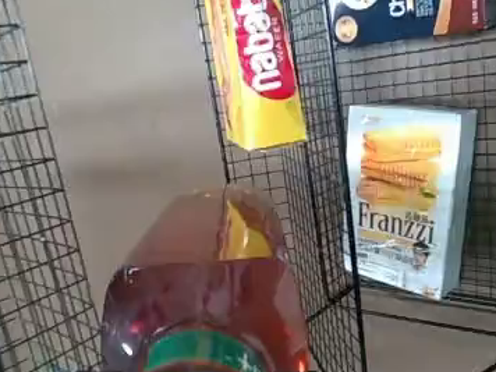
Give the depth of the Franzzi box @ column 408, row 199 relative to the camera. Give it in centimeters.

45.1 centimeters

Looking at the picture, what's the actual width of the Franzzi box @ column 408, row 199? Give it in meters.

0.097 meters

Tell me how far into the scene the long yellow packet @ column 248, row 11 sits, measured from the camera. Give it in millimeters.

296 millimeters

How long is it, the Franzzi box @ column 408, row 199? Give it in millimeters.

159 millimeters

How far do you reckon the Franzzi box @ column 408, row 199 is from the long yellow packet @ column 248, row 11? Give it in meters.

0.229 meters

